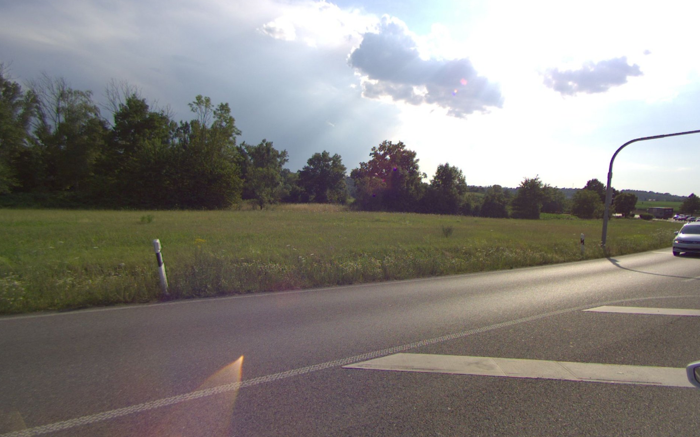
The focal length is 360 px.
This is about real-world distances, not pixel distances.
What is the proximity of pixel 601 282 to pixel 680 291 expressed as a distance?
143 cm

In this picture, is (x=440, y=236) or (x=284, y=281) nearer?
(x=284, y=281)

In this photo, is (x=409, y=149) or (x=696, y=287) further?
(x=409, y=149)

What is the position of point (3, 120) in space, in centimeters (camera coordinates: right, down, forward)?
(-3773, -1027, 3985)

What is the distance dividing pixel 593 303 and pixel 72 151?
49246mm

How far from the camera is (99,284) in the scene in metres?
6.22

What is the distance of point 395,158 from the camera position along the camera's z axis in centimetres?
6994

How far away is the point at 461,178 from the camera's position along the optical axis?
238 feet

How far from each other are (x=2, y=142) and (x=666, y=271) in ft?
177

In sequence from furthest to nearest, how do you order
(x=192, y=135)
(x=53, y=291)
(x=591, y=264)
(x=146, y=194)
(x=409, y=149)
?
(x=409, y=149)
(x=192, y=135)
(x=146, y=194)
(x=591, y=264)
(x=53, y=291)

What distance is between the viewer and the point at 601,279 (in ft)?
31.2

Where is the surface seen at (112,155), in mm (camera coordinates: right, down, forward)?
(-28121, -7189, 43381)

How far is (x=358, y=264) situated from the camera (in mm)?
9515

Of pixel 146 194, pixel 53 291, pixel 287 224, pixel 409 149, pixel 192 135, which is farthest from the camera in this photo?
pixel 409 149

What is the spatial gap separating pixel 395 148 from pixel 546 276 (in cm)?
6955

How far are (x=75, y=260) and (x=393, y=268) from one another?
7259mm

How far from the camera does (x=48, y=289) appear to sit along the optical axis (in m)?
5.97

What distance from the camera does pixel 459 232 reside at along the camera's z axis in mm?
17539

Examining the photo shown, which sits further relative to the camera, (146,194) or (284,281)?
(146,194)

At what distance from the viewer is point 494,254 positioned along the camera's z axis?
12921mm

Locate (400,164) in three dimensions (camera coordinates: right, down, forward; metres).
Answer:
(9.43, -9.75, 68.32)

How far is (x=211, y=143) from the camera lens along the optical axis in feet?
149

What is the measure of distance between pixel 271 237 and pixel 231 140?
1483 inches
